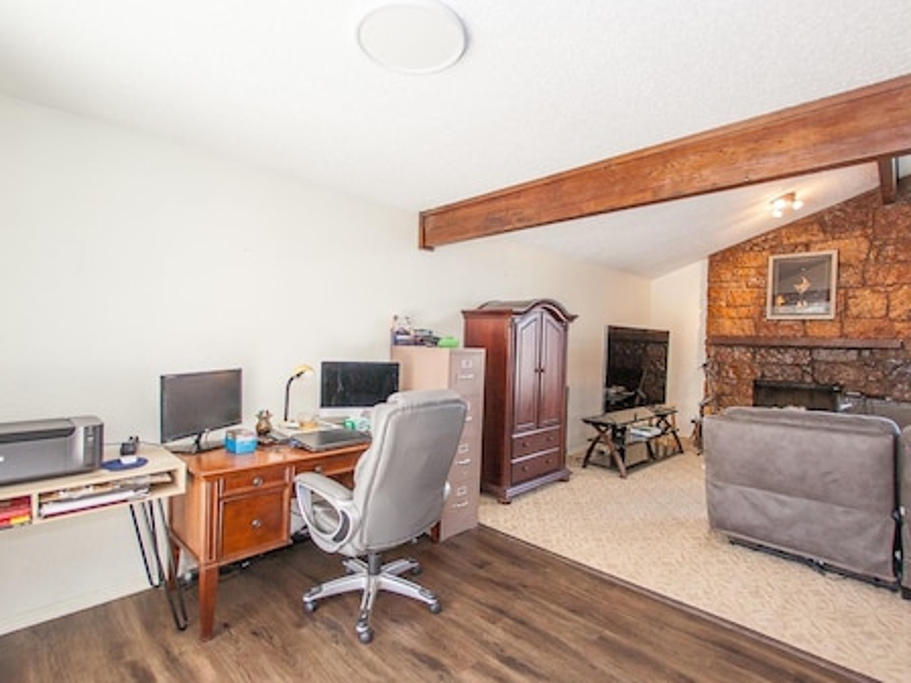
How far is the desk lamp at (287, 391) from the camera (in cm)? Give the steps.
Edges: (310, 365), (283, 421)
Actual size ≈ 40.0 cm
Size in the image = sqrt((310 - 283)^2 + (421 - 365)^2) = 62 px
Focal length ≈ 470 px
Distance from the camera = focal length * actual size / size in the image = 470 * 40.0 / 62 = 303.2 cm
